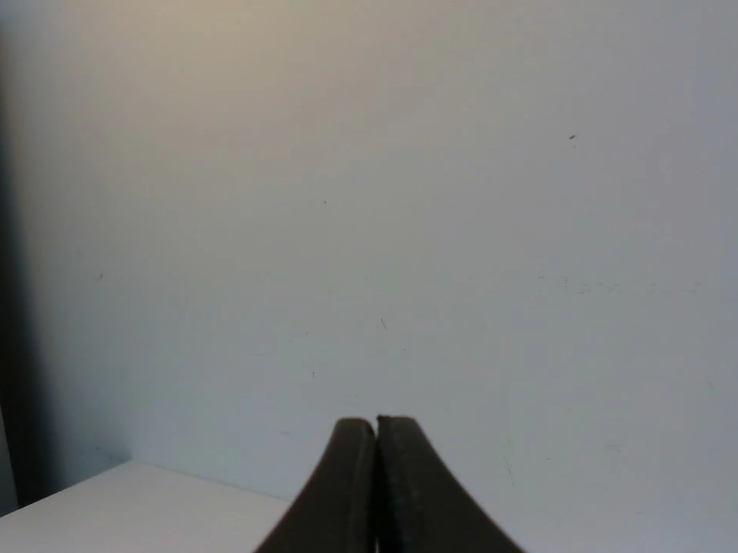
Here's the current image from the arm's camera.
<question>which one closer to camera, point (667, 472) or point (80, 445)?
A: point (667, 472) B: point (80, 445)</question>
<answer>A</answer>
<question>In the actual world, point (86, 120) is how far from point (30, 518)?
A: 443 mm B: 225 mm</question>
<answer>A</answer>
<question>Where along the depth axis is point (221, 42), counting from the camera?
A: 459 mm B: 684 mm C: 1021 mm</question>
<answer>B</answer>
